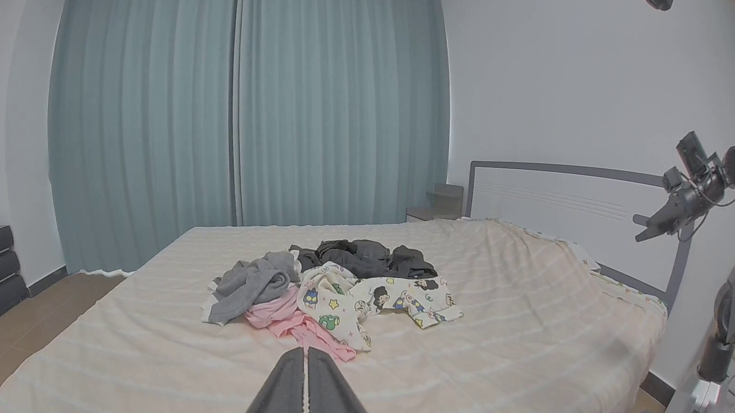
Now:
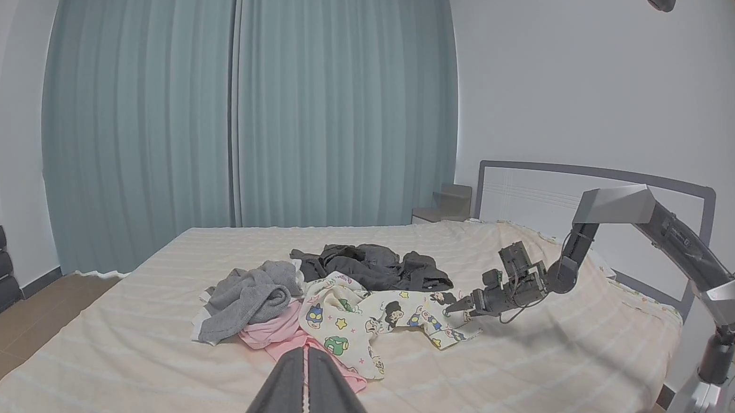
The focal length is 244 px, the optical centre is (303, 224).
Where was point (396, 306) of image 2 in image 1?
[383, 290]
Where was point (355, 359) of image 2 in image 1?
[345, 332]
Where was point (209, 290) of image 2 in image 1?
[216, 280]
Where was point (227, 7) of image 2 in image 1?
[227, 16]
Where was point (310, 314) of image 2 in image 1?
[306, 297]
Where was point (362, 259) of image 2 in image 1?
[354, 252]
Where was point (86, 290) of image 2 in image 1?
[91, 288]
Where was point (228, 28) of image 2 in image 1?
[229, 35]
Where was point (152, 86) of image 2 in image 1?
[156, 92]
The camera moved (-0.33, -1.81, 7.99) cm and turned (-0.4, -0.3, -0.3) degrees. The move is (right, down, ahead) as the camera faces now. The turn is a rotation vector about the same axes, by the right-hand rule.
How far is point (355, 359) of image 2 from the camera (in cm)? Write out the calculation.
Match in image 1: (345, 332)
Lens distortion: too large to triangulate
Depth ≈ 39.0 cm
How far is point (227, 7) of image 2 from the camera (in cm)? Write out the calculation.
Match in image 1: (227, 16)
Lens distortion: too large to triangulate
Depth ≈ 127.3 cm
